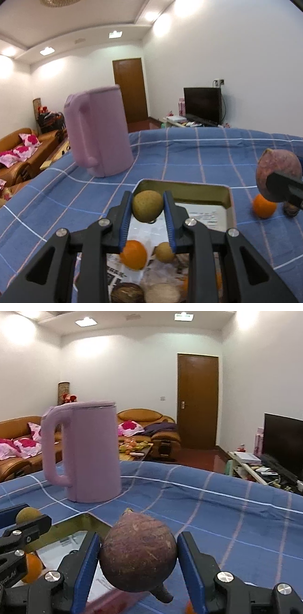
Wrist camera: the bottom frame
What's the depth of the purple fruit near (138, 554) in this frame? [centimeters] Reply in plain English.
Depth: 9.4 centimeters.
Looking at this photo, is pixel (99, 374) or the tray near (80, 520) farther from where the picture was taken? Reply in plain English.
My answer is pixel (99, 374).
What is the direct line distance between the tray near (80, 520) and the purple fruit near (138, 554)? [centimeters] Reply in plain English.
It comes to 23.4 centimeters.
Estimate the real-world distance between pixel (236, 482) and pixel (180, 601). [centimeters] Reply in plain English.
~27.3 centimeters
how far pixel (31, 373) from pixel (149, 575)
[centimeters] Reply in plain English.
Best guess: 414.8 centimeters.
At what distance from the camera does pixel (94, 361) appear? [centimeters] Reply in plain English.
Roughly 407.0 centimeters.
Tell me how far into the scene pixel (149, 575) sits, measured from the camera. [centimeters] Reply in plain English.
That's 9.3 centimeters.
